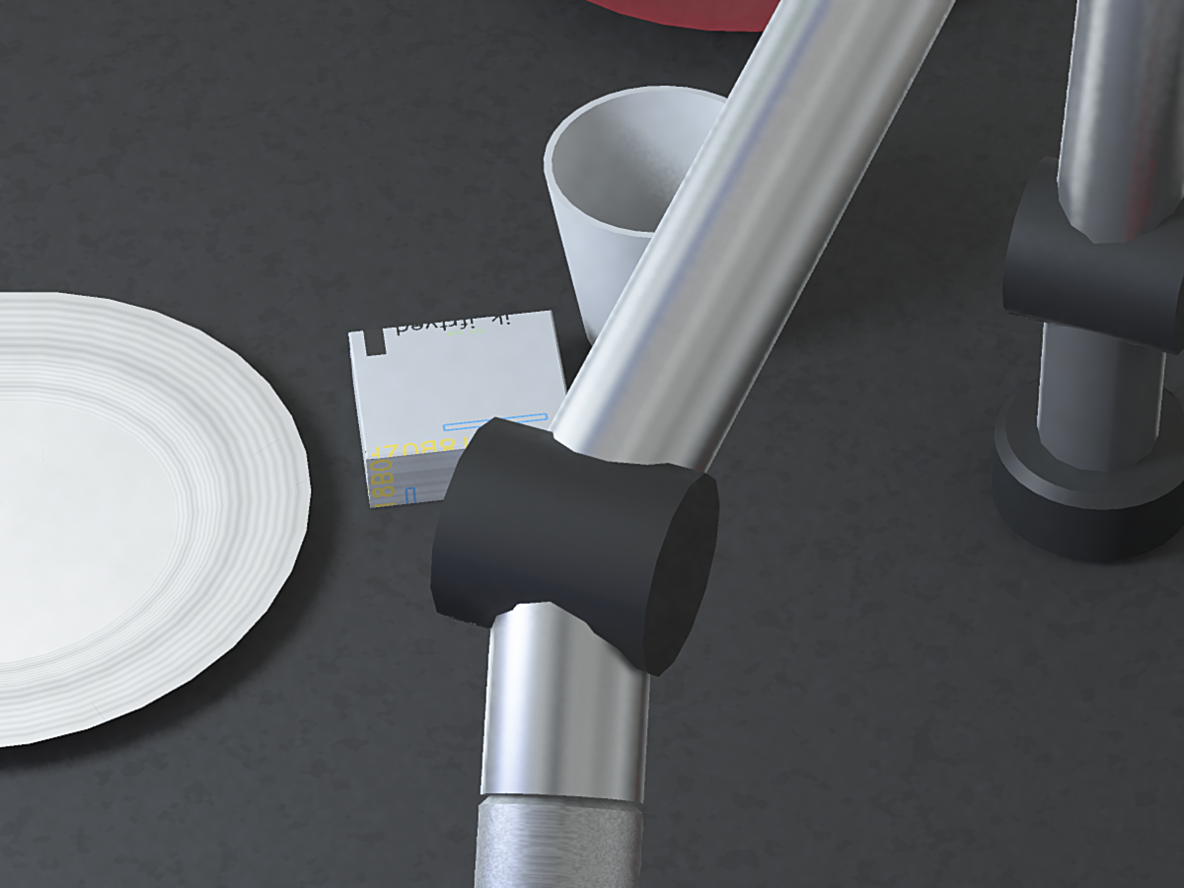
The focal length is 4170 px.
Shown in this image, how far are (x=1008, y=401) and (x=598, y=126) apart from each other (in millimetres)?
196

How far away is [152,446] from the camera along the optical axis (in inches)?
62.91

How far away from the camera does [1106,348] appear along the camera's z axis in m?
1.489

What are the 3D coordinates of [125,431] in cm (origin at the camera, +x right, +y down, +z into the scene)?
(-18.0, -0.5, 160.5)

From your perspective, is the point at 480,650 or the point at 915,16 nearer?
the point at 915,16

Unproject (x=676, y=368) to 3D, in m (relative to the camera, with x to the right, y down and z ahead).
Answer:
(0.023, -0.021, 1.149)

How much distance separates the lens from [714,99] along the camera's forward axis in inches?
63.58

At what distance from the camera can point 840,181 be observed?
1178mm

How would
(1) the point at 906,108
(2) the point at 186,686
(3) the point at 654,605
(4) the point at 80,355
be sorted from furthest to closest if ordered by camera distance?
1. (1) the point at 906,108
2. (4) the point at 80,355
3. (2) the point at 186,686
4. (3) the point at 654,605

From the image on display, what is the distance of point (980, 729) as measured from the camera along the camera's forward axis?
1.489 meters

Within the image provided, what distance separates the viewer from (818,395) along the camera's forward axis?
1616 millimetres

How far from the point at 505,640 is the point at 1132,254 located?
401 millimetres

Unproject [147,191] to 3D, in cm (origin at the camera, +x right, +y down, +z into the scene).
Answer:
(-18.3, -10.4, 171.3)

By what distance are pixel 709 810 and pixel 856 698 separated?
0.246 ft

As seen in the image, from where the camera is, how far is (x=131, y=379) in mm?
1617

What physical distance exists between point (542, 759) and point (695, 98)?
54.3 centimetres

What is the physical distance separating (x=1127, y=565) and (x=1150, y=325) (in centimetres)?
12.0

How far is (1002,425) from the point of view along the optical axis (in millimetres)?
1552

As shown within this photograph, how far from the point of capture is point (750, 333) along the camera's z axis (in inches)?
45.66

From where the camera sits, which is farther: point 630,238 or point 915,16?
point 630,238

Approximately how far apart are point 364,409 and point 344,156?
184mm

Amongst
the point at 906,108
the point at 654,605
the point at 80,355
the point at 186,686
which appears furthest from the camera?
the point at 906,108
